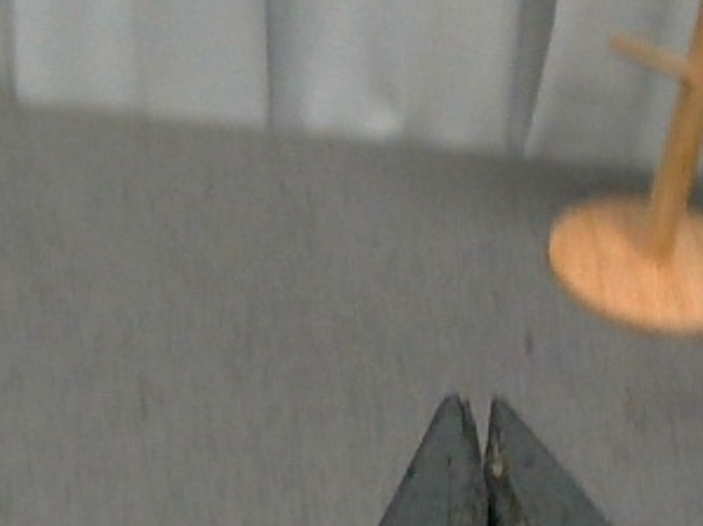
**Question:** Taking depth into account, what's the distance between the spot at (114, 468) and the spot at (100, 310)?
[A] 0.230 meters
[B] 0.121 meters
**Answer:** [B]

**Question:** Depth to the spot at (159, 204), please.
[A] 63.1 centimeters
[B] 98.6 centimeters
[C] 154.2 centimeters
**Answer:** [A]

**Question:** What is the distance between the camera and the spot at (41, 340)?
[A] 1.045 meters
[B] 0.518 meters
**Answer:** [B]

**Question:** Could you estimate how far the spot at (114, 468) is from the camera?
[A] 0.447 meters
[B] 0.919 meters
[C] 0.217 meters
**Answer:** [A]

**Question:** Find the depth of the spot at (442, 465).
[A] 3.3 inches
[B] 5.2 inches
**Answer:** [A]

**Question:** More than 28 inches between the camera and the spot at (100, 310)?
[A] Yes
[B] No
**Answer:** [B]

